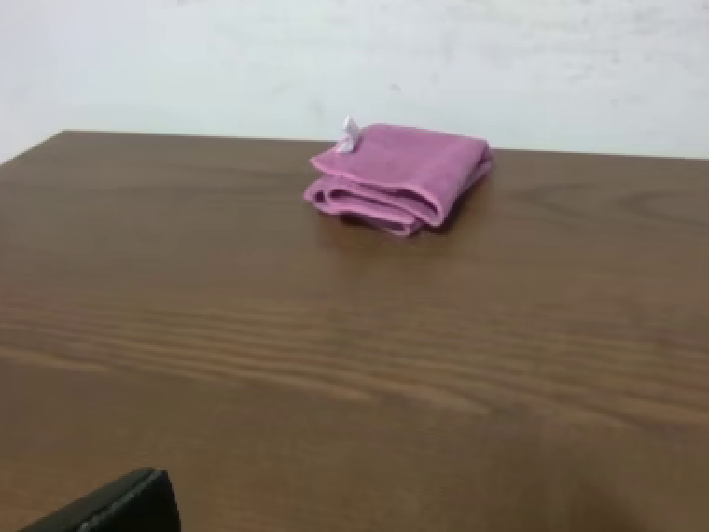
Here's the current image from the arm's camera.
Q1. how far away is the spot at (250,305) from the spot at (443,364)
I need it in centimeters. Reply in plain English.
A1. Measured in 3D, the distance from the spot at (443,364) to the spot at (250,305) is 14.2 centimeters.

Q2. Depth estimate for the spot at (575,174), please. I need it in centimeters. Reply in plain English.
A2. The spot at (575,174) is at a depth of 53.9 centimeters.

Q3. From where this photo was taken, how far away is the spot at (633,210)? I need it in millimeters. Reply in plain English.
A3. From the viewpoint of this photo, the spot at (633,210) is 473 millimeters away.

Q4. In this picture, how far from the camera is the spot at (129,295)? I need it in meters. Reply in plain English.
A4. From the lens, the spot at (129,295) is about 0.444 meters away.

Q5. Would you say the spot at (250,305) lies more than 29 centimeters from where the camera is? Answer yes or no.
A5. yes

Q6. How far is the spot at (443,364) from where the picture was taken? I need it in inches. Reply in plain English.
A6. Along the camera's viewing axis, the spot at (443,364) is 13.7 inches out.

